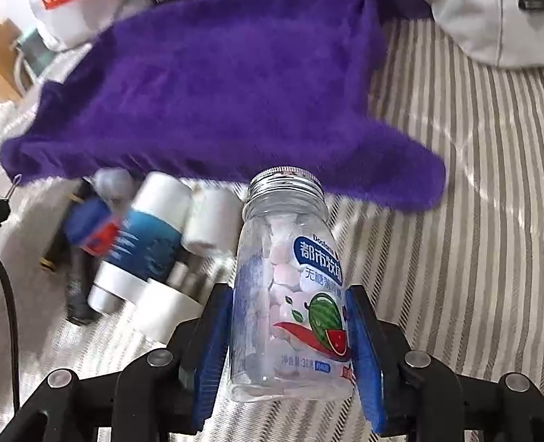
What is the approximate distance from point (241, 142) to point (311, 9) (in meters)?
0.182

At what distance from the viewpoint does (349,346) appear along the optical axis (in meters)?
0.096

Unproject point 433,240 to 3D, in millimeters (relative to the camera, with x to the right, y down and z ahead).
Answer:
(83, 11, 163)

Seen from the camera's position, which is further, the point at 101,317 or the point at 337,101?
the point at 337,101

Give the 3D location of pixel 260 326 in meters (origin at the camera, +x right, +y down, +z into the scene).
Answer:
(-0.004, 0.030, 0.094)

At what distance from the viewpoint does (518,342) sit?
12.5 centimetres

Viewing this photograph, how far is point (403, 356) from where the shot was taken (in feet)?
0.251

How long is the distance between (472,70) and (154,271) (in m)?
0.260

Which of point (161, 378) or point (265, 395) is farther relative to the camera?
point (265, 395)

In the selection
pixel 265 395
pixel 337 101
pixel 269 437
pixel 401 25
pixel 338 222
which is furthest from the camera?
pixel 401 25

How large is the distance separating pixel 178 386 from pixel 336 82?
0.721ft

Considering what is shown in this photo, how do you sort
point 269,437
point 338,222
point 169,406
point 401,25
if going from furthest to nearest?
point 401,25 → point 338,222 → point 269,437 → point 169,406

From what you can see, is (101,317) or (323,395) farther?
(101,317)

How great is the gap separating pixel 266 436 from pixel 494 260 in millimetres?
143

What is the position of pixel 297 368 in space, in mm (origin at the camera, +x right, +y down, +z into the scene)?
(6, 40, 86)

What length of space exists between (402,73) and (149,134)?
20.6 cm

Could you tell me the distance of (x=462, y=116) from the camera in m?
0.193

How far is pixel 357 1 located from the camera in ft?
0.774

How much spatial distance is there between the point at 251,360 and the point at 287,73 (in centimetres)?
22.1

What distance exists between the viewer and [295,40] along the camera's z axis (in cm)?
26.6

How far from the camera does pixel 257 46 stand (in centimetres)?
27.9

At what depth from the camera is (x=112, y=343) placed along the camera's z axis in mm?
186

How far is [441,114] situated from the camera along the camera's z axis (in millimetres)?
199
